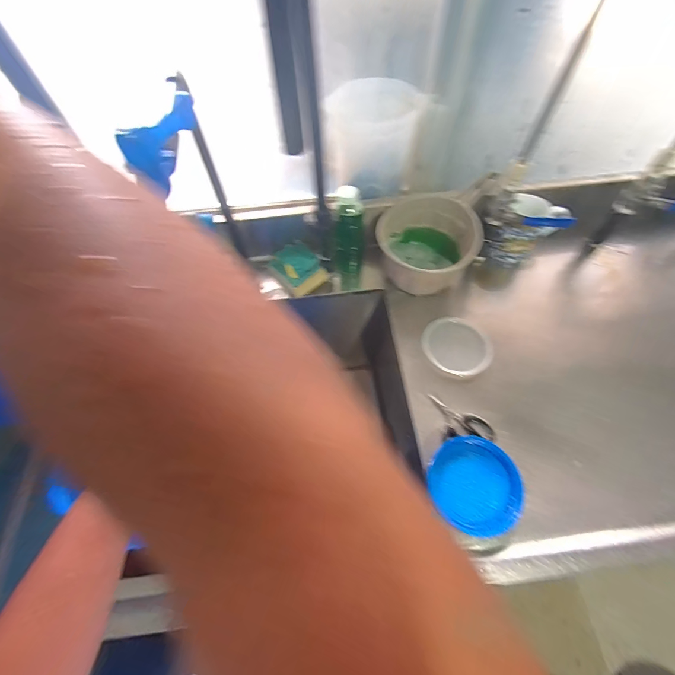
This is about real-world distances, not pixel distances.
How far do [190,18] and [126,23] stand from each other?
154 mm

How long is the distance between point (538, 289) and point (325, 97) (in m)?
0.59

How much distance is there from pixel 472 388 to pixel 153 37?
0.91m

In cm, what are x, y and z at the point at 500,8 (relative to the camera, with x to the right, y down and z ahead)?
(24.3, -49.1, 50.2)

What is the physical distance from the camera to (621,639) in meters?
1.06

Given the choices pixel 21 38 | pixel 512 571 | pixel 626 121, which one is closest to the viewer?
pixel 512 571

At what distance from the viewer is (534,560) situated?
16.61 inches

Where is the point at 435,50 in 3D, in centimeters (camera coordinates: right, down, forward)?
(14.8, -43.2, 50.7)

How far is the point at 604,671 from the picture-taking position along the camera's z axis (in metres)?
0.97

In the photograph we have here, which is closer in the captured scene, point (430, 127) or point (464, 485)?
point (464, 485)

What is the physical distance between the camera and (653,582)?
1060 mm

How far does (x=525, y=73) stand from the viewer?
1.909 ft

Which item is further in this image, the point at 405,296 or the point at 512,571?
the point at 405,296

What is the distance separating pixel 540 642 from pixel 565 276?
111.0 cm

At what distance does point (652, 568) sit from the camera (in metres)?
1.06

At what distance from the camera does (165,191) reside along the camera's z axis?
285 mm

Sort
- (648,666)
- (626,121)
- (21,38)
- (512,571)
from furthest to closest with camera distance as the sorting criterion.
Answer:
(648,666) > (626,121) > (21,38) > (512,571)

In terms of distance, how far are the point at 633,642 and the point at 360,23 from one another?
1.76 m

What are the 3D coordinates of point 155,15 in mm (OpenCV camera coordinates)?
(-362, -638, 669)

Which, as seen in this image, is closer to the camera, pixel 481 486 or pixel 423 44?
pixel 481 486

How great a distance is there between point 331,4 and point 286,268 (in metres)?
0.38

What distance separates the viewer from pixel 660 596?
1038mm

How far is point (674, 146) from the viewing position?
521 millimetres
